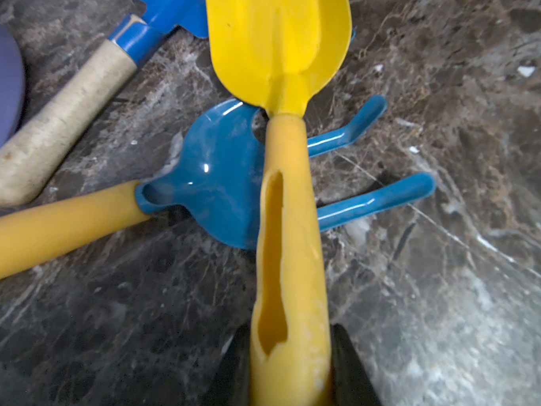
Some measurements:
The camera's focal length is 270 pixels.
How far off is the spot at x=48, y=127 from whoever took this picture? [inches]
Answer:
approximately 5.2 in
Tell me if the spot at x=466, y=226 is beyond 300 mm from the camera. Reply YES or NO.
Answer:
NO
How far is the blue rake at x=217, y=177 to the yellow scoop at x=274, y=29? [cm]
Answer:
approximately 7.3 cm
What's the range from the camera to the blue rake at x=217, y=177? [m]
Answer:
approximately 0.123 m
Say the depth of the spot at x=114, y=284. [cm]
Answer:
approximately 12.8 cm
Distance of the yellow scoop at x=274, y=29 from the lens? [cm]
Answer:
approximately 12.5 cm
